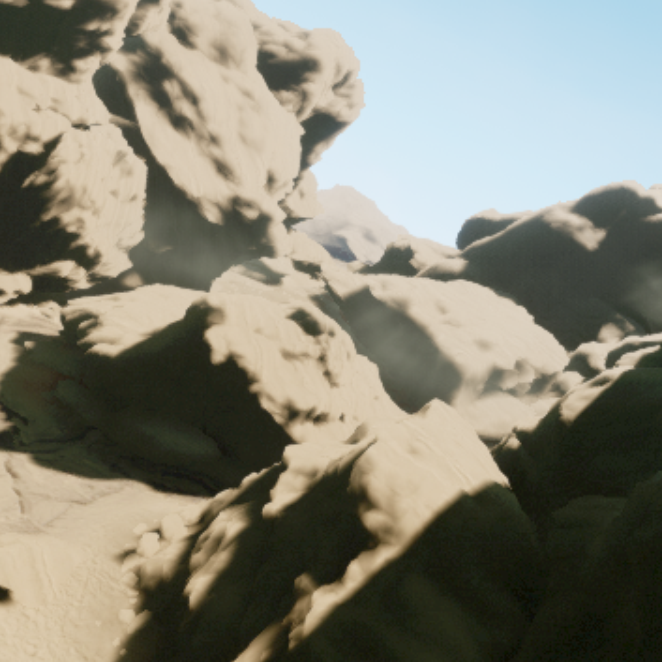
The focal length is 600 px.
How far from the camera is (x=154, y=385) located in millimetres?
44844

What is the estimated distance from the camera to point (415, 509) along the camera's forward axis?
25.9 meters

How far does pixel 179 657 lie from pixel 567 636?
1486 cm

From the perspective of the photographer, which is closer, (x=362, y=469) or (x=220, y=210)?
(x=362, y=469)

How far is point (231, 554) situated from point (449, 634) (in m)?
11.2

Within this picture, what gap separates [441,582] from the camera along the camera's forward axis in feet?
79.6

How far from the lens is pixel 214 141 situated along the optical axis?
8076 centimetres

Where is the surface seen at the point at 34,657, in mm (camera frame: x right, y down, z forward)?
(-11079, 12539, 26416)

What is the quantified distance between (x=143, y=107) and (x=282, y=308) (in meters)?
41.3

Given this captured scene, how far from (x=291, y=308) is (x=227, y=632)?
27.7 m

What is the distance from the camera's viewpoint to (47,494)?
118 feet

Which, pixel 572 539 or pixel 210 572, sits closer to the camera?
pixel 572 539

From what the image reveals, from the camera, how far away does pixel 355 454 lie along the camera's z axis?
29.4 m

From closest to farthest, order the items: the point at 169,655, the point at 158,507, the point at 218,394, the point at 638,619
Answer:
1. the point at 638,619
2. the point at 169,655
3. the point at 158,507
4. the point at 218,394

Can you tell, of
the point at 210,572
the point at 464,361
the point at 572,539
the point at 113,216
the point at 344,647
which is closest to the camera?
the point at 344,647

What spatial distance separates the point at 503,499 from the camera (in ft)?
91.0

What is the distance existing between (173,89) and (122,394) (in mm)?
49705

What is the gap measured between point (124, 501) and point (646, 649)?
29169mm

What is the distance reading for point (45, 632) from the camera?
27537 millimetres

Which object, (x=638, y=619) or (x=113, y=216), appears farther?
(x=113, y=216)

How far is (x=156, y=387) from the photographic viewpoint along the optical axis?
4486cm

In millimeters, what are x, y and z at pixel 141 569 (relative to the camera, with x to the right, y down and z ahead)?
(-8587, 11199, 31235)

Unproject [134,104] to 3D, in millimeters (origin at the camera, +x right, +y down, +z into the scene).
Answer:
(-23325, -28105, 77463)
